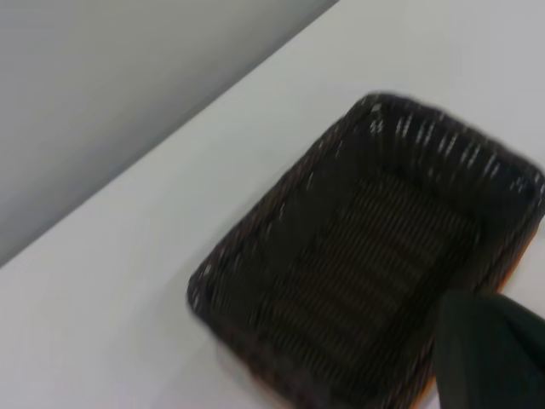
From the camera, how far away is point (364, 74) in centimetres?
70.7

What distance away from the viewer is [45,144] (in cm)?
65.9

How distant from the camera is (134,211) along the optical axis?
0.641 meters

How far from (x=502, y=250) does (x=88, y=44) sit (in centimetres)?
50.9

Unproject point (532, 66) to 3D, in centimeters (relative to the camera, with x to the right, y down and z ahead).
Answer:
(32.2, -18.4, 66.8)

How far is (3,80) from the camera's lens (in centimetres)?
57.1

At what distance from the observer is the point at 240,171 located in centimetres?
64.6

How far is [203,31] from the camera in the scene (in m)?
0.742

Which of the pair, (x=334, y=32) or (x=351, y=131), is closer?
(x=351, y=131)

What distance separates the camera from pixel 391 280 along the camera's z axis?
20.62 inches

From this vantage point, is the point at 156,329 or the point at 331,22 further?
the point at 331,22

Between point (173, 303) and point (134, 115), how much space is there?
30.6 centimetres

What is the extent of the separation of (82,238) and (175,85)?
268 mm

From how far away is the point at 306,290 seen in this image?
0.531 metres

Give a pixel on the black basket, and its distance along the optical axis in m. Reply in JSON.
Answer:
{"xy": [366, 256], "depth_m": 0.543}

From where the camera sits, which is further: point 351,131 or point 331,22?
point 331,22

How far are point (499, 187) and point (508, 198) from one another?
0.045 ft

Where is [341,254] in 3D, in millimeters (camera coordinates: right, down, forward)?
(66, 46, 549)
